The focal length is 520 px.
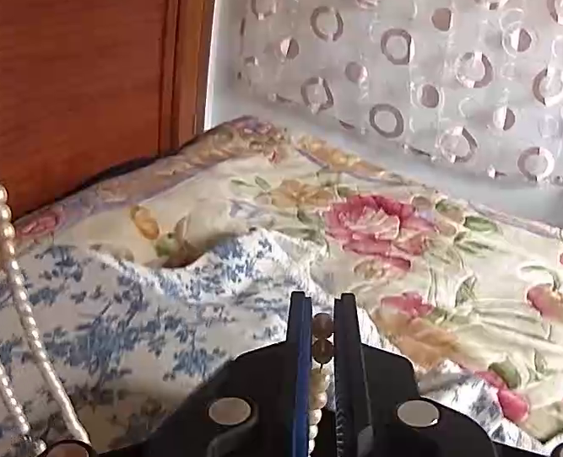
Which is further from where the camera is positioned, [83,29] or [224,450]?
[83,29]

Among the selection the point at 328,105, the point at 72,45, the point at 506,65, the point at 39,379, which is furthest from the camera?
the point at 328,105

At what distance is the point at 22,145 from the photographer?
40.75 inches

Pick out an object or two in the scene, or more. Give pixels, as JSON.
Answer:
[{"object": "pearl necklace", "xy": [23, 306]}, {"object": "tan bead necklace", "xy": [319, 373]}]

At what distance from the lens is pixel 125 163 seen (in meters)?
1.354

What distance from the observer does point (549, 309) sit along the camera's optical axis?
1003mm

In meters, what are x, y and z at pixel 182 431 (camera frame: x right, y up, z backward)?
(-0.016, -0.033, -0.078)

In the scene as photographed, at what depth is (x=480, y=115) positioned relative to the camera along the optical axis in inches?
76.53

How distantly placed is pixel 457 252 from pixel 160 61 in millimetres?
927

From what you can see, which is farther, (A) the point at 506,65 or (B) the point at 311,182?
(A) the point at 506,65

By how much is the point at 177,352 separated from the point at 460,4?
1833mm

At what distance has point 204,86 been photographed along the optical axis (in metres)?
2.441

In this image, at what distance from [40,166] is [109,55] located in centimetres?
31.8

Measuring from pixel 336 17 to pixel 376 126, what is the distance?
504 millimetres

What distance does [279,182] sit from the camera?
4.498 feet

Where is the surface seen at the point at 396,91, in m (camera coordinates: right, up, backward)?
(0.474, 0.566, -2.069)

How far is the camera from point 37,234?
36.74 inches

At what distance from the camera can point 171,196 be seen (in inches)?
45.50
